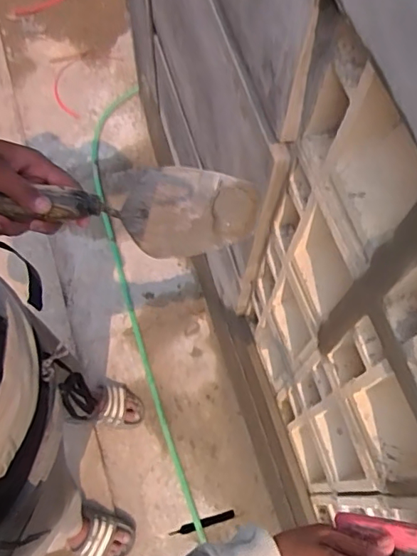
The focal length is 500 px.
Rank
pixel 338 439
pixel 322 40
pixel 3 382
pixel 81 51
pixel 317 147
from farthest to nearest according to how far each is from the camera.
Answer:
pixel 81 51 > pixel 338 439 > pixel 317 147 > pixel 322 40 > pixel 3 382

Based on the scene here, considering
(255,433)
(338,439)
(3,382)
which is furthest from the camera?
(255,433)

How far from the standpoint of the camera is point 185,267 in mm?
1787

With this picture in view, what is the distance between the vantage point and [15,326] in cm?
44.8

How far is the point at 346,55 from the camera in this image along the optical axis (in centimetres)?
47.3

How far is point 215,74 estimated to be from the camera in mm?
818

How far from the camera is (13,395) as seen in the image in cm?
42.1

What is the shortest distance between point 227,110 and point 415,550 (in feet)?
2.061

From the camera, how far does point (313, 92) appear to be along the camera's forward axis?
52.9cm

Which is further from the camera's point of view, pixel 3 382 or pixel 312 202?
pixel 312 202

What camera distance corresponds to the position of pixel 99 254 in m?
1.834

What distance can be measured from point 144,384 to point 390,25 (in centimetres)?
137.1

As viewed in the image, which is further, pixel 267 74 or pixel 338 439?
pixel 338 439

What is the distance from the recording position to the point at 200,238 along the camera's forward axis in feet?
1.668

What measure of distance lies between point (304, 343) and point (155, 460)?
89.3 centimetres

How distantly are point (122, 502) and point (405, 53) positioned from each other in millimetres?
1461

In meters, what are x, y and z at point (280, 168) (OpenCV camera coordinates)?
(0.089, -0.137, 0.653)

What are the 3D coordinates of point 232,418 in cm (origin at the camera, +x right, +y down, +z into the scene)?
(7.3, 43.9, 154.7)

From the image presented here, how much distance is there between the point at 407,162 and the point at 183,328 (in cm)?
124.9

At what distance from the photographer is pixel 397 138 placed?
1.644 ft

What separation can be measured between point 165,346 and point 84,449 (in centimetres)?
40.9

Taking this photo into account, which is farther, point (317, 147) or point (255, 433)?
point (255, 433)

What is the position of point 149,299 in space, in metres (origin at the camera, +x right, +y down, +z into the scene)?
(-0.206, 0.077, 1.734)
